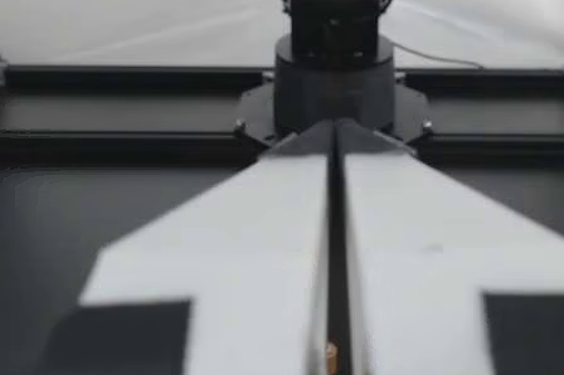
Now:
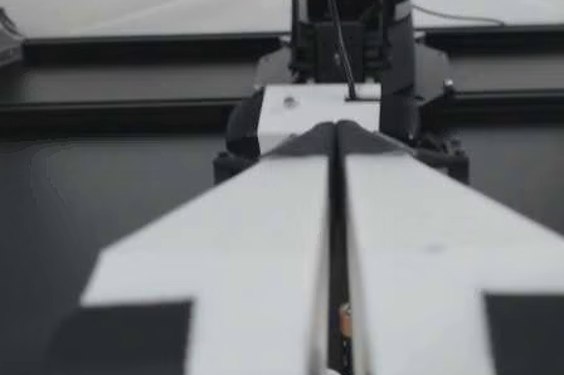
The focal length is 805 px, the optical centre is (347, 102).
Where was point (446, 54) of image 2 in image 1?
[425, 96]
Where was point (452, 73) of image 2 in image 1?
[431, 115]
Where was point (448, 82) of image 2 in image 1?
[427, 124]
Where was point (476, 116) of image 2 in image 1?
[453, 158]
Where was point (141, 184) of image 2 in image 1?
[120, 216]
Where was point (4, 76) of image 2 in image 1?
out of view
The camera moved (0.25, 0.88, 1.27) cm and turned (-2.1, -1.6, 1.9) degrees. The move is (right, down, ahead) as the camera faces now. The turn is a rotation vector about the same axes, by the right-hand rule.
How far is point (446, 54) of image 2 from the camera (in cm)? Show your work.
Match in image 1: (425, 96)
Lens distortion: small
With the camera's turn undone = (425, 96) rotated by (2.1, 1.6, -1.9) degrees = (447, 63)
Shift in y = 63 − 54 = 9 px, too small to triangulate
Depth by eye ≈ 87.4 cm
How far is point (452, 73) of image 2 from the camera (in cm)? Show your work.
Match in image 1: (431, 115)
Lens distortion: small
With the camera's turn undone = (431, 115) rotated by (2.1, 1.6, -1.9) degrees = (454, 82)
Shift in y = 82 − 73 = 9 px, too small to triangulate
Depth by eye ≈ 83.5 cm
